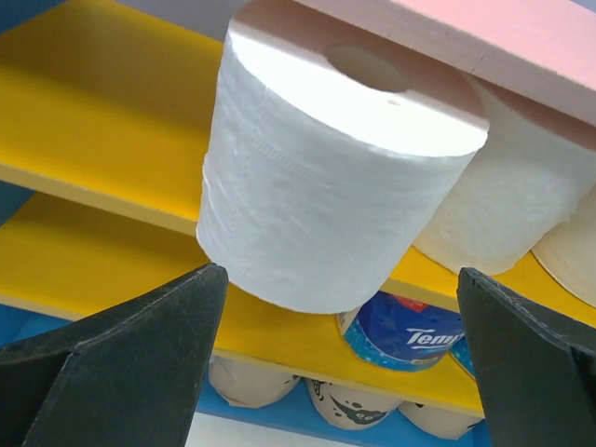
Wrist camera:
From the jaws, how far left or right is the plain white paper towel roll seen at <333, 195>, in centimetres? Just the number. Count right as positive. -> -0.2
In the approach direction, what's the distance between the fingertips and the plain white paper towel roll seen at <333, 195>, in centimetres? Just the number. -> 1.6
